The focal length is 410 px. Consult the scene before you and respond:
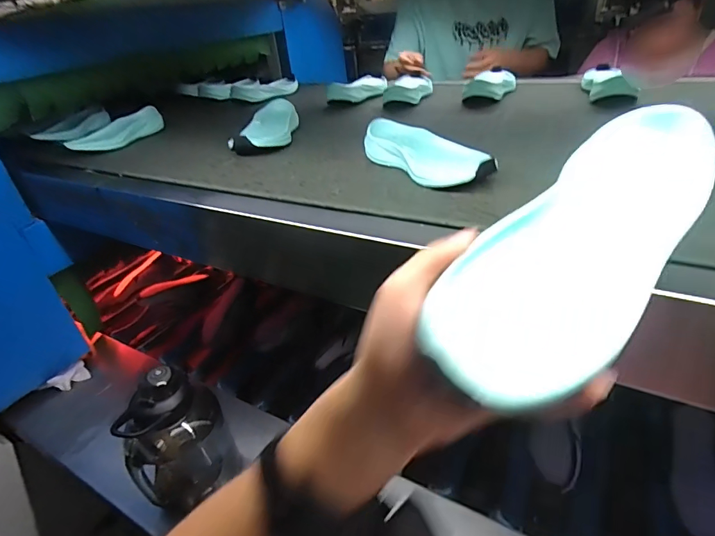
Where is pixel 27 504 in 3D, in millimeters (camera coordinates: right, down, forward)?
(-654, 470, 822)

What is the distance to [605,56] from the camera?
1287mm

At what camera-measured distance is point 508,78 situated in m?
0.917

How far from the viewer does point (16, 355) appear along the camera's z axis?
995 mm

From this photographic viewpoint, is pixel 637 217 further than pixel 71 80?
No

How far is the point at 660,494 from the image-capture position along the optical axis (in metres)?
0.594

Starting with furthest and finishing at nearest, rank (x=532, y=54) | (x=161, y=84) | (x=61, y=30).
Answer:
(x=532, y=54) → (x=161, y=84) → (x=61, y=30)

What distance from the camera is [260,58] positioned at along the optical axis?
127.8 centimetres

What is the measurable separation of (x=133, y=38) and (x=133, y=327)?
0.710 metres

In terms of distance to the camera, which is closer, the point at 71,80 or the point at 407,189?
the point at 407,189

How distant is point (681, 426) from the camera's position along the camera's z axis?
631mm

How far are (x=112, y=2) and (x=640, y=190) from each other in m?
1.059

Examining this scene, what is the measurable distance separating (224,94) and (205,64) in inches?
6.75

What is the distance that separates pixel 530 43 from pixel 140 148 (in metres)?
1.274

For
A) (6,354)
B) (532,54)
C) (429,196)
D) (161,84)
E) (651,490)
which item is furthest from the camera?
(532,54)

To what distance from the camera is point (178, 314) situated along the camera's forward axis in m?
1.136

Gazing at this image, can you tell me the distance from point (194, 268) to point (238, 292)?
0.306 meters

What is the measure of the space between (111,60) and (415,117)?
70.3 centimetres

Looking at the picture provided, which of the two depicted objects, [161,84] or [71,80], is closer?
[71,80]

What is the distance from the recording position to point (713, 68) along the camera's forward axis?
118.3cm

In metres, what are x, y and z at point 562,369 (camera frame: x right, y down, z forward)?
(0.094, 0.047, 0.190)

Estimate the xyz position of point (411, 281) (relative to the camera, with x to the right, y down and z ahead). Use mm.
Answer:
(27, 7, 210)

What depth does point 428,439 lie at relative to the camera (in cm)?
20.5
